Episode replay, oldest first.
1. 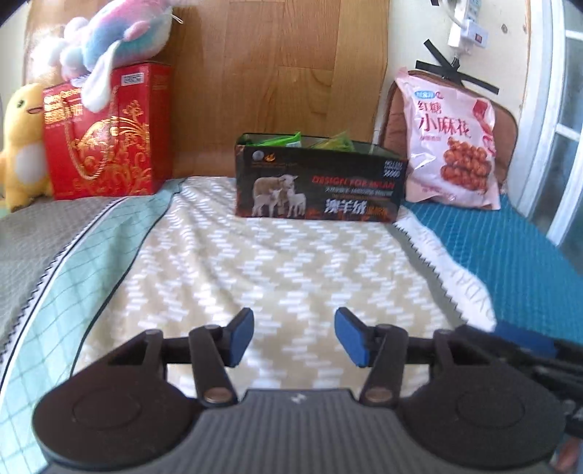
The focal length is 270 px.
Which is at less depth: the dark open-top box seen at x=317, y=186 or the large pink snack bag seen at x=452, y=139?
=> the dark open-top box
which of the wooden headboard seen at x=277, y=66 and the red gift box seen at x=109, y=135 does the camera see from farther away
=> the wooden headboard
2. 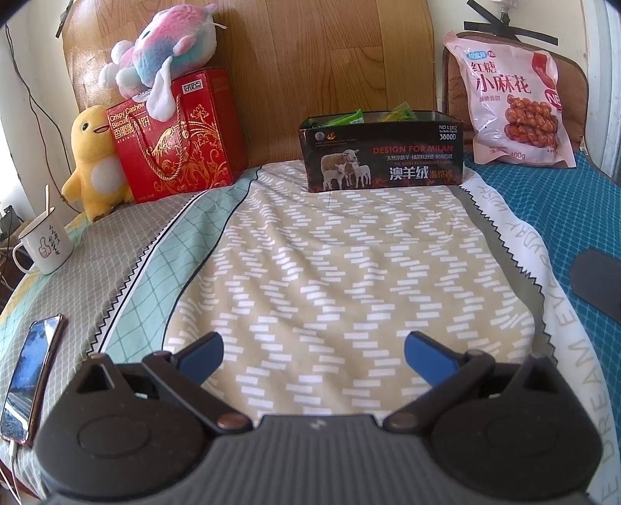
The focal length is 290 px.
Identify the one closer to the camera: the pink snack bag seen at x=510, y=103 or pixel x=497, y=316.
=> pixel x=497, y=316
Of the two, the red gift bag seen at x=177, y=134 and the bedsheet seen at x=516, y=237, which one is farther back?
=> the red gift bag
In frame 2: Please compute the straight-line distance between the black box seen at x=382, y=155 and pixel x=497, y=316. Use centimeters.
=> about 22.6 cm
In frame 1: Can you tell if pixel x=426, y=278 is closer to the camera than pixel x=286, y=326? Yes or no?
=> no
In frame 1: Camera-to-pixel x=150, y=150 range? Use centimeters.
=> about 32.0 cm
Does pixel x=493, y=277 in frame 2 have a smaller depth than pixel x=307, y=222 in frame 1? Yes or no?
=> yes
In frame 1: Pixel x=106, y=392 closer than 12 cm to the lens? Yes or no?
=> yes
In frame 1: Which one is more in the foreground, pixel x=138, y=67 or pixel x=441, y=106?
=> pixel x=138, y=67
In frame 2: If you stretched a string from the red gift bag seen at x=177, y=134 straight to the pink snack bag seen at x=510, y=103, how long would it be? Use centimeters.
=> about 51.9 cm
